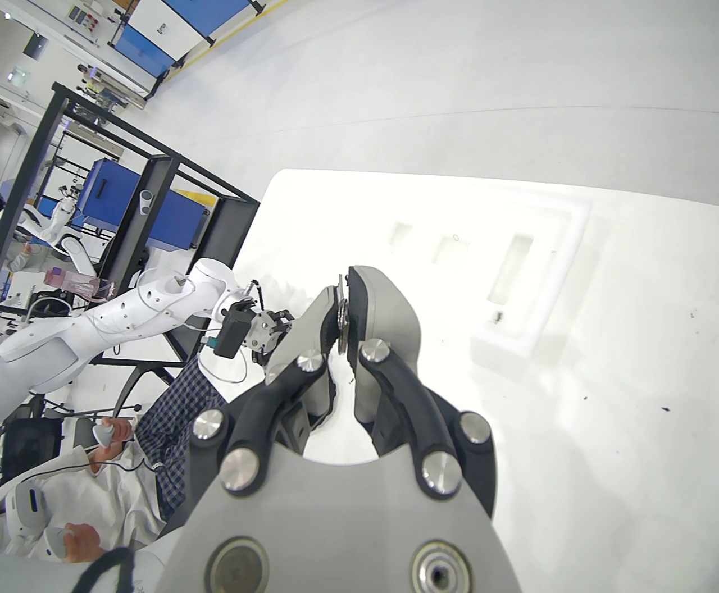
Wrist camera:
Say the depth of point <637, 182>. [cm] Just the number.

76.3

Is the tray at <561, 270> nearer the camera than point <205, 255>, or is it the reverse?

tray at <561, 270>

Estimate how far from the lens the key at <342, 321> is. [cm] Just the number.

12.1

